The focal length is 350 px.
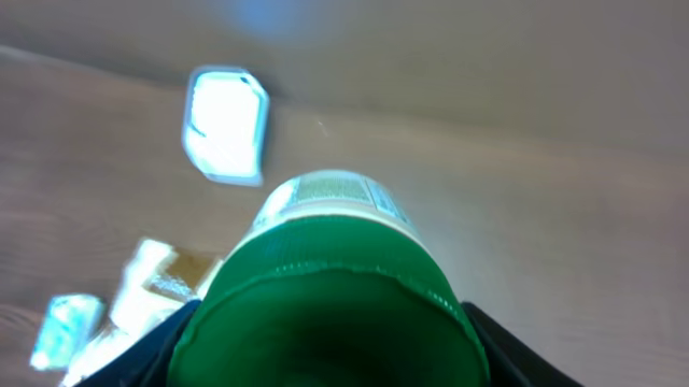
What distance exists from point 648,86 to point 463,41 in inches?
9.00

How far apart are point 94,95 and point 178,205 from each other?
28.0cm

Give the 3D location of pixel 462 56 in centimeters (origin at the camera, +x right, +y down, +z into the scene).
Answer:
(14.8, -16.6, 42.5)

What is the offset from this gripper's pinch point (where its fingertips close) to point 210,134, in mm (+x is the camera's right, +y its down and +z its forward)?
(-171, -109, 361)

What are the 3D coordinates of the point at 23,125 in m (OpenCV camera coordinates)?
(-0.520, -0.109, 0.565)

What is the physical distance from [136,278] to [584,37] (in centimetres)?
58.4

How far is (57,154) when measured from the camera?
0.54 m

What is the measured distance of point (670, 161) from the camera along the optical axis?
18.89 inches

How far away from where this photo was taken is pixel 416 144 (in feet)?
1.68

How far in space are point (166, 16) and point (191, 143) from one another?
18.1 cm

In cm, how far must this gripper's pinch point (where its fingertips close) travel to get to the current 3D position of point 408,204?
38.9

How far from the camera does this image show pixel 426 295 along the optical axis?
6.3 centimetres

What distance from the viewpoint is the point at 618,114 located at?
45.8cm

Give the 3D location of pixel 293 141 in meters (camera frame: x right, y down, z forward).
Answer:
(-0.072, -0.076, 0.525)

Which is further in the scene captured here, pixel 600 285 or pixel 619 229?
pixel 619 229

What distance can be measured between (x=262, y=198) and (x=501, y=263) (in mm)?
324

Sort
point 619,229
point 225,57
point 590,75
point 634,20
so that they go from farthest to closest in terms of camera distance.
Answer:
point 225,57 → point 619,229 → point 590,75 → point 634,20

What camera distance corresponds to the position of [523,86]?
1.473 ft

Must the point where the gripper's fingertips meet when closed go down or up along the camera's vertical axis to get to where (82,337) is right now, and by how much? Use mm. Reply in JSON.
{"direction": "down", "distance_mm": 132}

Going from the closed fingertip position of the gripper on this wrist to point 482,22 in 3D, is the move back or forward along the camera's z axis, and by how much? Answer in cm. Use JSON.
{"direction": "forward", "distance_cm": 28.4}

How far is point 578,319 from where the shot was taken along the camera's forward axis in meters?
0.40

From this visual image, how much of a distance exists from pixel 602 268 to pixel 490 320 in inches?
17.93

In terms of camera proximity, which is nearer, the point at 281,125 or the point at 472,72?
the point at 472,72

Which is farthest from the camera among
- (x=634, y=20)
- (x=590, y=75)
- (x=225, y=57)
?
(x=225, y=57)

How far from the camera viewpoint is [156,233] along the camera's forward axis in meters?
0.47

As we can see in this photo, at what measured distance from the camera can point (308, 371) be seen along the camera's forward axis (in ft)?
0.21

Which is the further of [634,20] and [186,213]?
[186,213]
